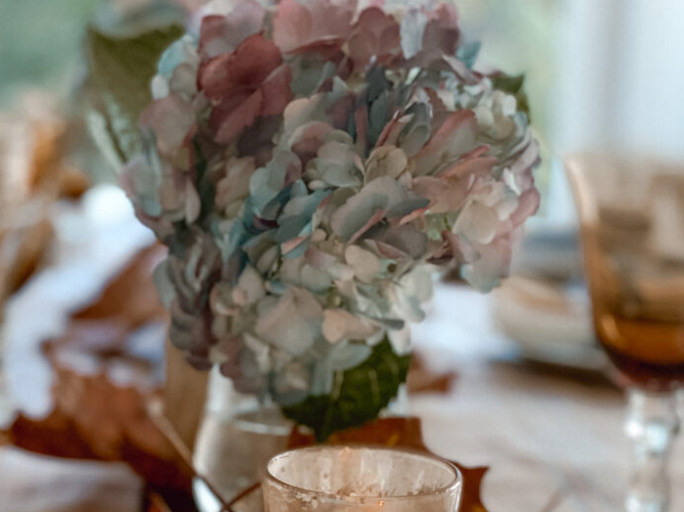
Operator: The green leaf on stem at (122, 86) from the brown autumn leaf at (102, 427), distance? No need to be exact.
Robot: 16cm
Operator: What's the camera's distance to the green leaf on stem at (122, 86)? No need to be exact.
Robot: 79cm
